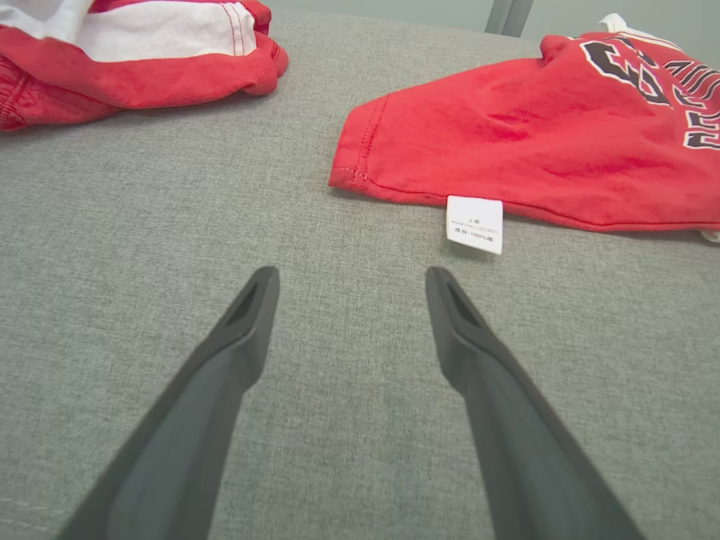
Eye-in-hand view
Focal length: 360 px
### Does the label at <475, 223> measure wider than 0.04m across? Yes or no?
No

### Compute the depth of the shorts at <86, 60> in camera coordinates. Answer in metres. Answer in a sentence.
It's 0.192m away.

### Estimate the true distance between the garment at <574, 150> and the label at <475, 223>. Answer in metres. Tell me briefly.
About 0.088m apart.

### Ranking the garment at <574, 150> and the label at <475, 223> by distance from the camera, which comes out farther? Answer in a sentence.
I'd go with the garment.

